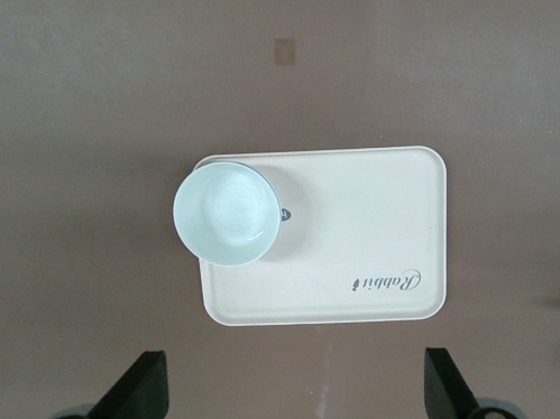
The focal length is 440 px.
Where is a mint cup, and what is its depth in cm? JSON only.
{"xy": [226, 207], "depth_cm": 52.0}
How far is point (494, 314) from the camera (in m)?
0.56
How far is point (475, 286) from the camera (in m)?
0.55
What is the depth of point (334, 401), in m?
0.58
